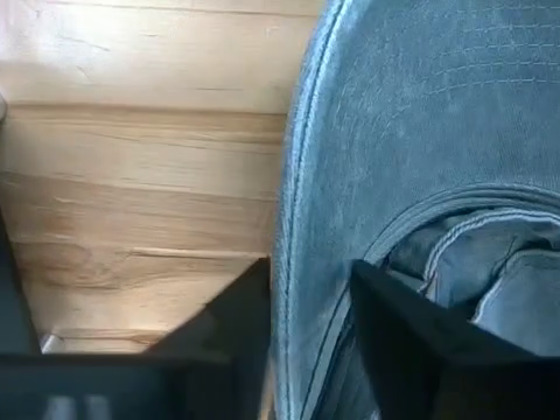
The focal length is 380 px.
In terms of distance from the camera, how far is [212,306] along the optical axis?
7.4cm

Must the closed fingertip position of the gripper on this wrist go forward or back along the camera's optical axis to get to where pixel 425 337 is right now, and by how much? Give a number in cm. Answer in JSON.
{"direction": "back", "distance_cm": 4.6}

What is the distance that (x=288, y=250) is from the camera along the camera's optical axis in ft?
0.31

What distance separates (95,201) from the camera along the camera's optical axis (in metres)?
0.14

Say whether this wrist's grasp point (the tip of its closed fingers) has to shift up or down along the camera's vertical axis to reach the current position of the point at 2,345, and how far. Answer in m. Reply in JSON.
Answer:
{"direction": "down", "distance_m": 0.027}

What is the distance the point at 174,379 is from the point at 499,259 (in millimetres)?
139

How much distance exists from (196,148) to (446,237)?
93 millimetres

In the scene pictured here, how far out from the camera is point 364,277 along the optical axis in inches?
3.66

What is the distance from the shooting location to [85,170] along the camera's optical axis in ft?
0.42

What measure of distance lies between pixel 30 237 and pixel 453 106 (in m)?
0.16

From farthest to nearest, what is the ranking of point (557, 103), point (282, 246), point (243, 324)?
point (557, 103)
point (282, 246)
point (243, 324)

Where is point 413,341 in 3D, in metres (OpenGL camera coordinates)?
(0.024, -0.024, -0.068)

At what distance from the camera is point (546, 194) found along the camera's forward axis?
132 millimetres

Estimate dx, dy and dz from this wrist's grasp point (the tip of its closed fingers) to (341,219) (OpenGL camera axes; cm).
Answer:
(0.7, 1.7, -0.4)

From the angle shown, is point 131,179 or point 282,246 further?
point 131,179

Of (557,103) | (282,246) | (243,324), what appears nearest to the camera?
(243,324)

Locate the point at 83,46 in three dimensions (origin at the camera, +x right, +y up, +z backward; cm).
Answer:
(-5.8, 4.8, -11.1)

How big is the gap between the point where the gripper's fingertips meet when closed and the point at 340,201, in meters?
0.02

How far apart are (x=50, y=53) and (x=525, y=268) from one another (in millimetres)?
177

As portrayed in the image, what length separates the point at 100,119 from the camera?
0.12 metres

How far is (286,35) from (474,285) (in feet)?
0.36

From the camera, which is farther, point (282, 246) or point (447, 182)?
point (447, 182)

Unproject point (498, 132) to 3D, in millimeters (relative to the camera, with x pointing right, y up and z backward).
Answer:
(74, 26, -127)

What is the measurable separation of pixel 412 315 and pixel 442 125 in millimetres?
77

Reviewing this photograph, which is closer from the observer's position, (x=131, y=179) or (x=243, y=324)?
(x=243, y=324)

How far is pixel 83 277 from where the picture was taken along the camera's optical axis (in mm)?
150

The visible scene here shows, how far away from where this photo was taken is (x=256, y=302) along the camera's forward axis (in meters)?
0.08
